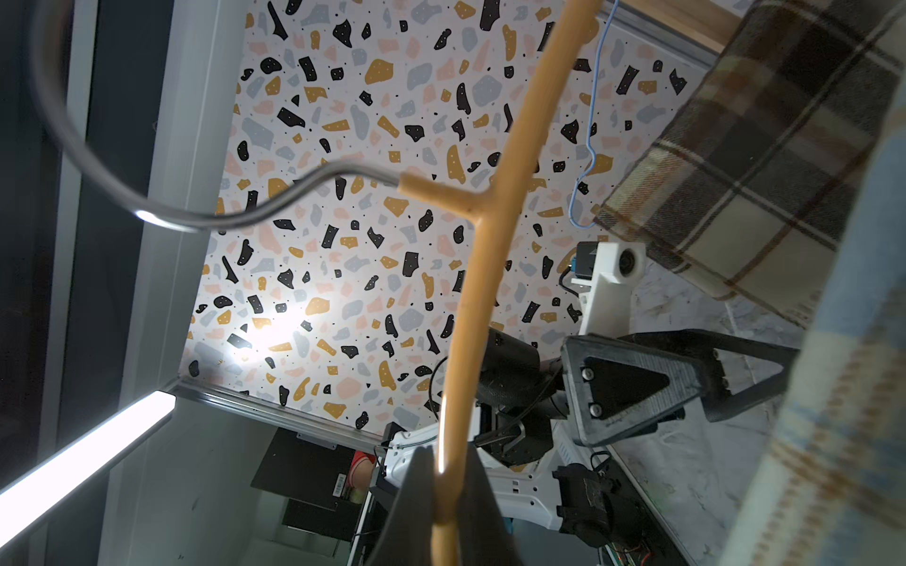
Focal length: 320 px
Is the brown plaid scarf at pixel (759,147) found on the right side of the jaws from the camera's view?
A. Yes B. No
A.
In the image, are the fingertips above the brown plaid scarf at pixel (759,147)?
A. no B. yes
A.
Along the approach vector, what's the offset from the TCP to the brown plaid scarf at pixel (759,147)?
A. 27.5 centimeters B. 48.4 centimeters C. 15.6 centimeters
A.
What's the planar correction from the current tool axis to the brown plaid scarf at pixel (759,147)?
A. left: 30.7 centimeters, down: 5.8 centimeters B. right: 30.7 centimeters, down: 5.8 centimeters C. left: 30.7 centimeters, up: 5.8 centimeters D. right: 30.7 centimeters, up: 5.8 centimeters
D.
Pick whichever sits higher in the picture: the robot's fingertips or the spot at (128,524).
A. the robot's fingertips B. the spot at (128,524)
A.
